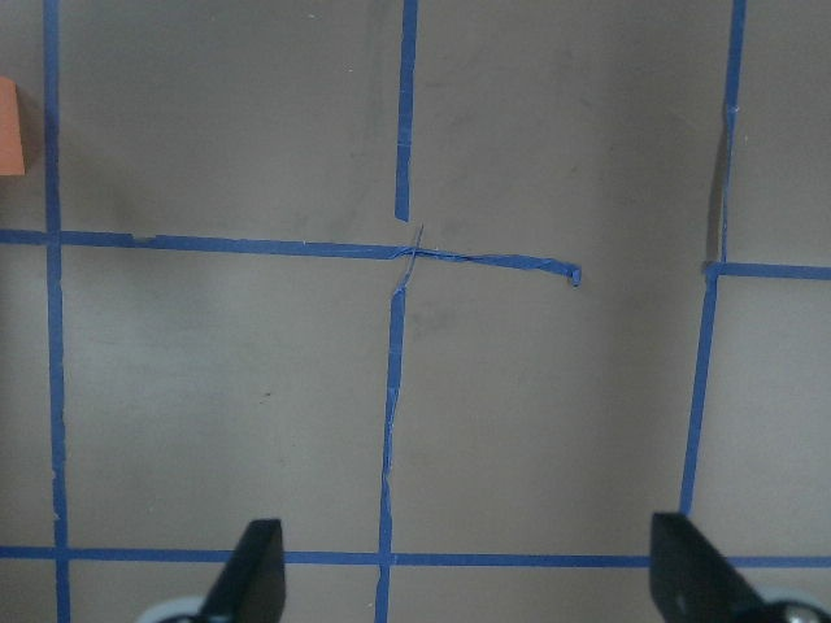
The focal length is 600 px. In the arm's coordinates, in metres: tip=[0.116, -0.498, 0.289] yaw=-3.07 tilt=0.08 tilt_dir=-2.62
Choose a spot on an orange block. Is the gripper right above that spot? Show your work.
Orange block: pixel (9, 117)
Where the gripper would land: (410, 364)
Offset right in the picture ≈ -0.265 m
Offset up in the picture ≈ 0.177 m
Picture right, in the arm's axes = (cos(yaw), sin(yaw)) = (cos(-3.07), sin(-3.07)) = (-0.997, -0.072)
Picture up, in the arm's axes = (-sin(yaw), cos(yaw)) = (0.072, -0.997)
Move = offset right * picture right + offset up * picture up = -0.265 * (-0.997, -0.072) + 0.177 * (0.072, -0.997) = (0.277, -0.157) m
Goal = tip + move = (0.116, -0.498) + (0.277, -0.157) = (0.393, -0.655) m
Length of the move = sqrt(0.277^2 + (-0.157)^2) = 0.318 m
Lined up (within 0.02 m)? 0.318 >= 0.02, so no
